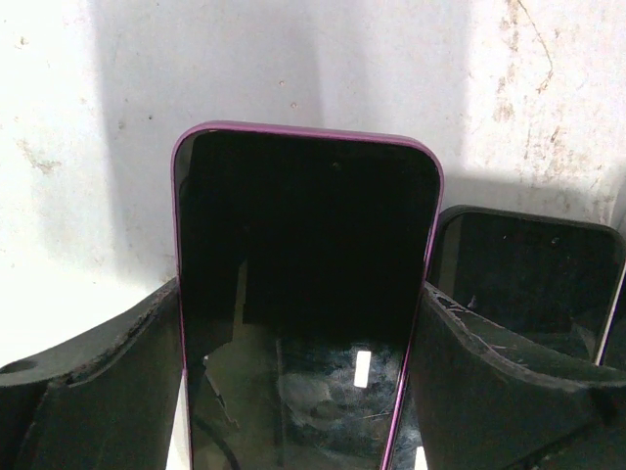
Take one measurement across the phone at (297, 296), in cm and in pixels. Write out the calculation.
True size ≈ 7.4 cm
Edges: (180, 296), (419, 296)
Size in the image = 419 - 180 = 239 px
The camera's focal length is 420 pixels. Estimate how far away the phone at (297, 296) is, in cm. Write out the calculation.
Depth = focal length * true size / size in the image = 420 * 7.4 / 239 = 13.0 cm
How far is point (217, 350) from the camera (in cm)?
13.7
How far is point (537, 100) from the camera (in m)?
0.147
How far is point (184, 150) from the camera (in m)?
0.118
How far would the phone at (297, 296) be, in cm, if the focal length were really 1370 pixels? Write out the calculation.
Depth = focal length * true size / size in the image = 1370 * 7.4 / 239 = 42.4 cm
